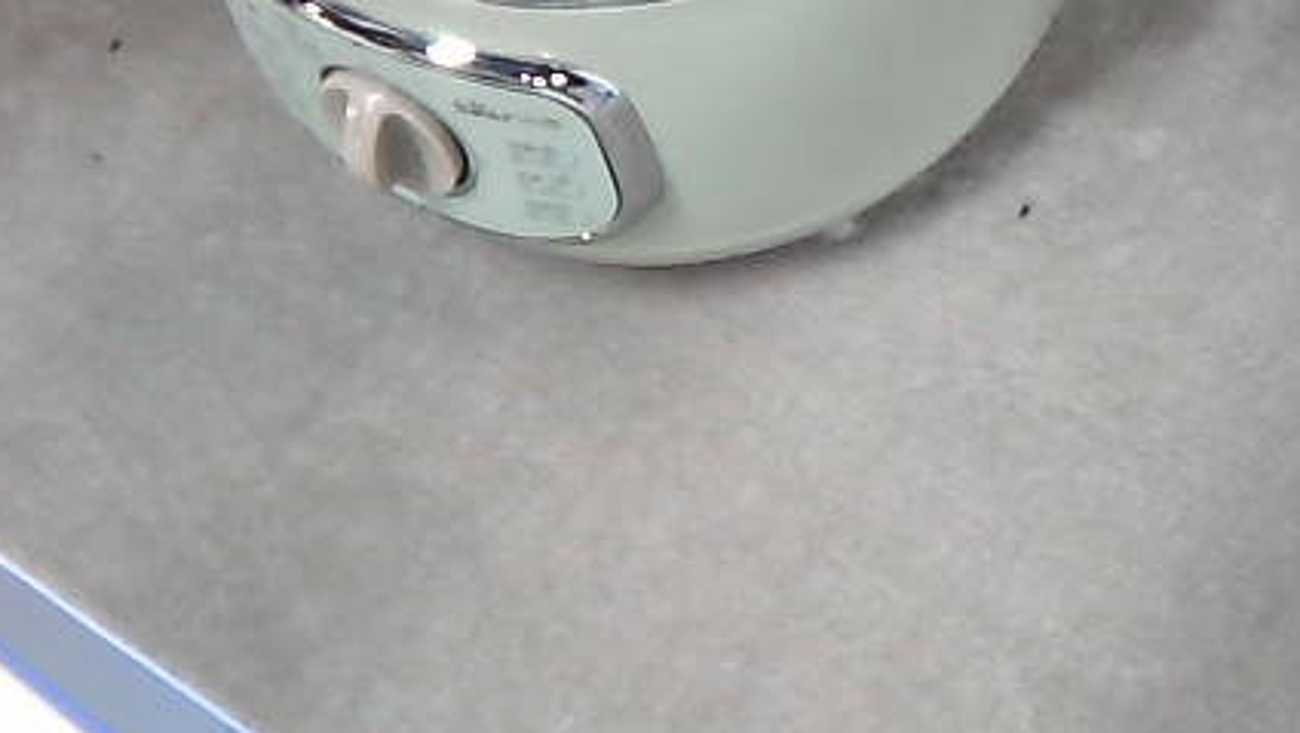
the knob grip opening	0.023 meters.
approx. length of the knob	0.039 meters.
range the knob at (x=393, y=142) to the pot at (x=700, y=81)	0.077 meters.
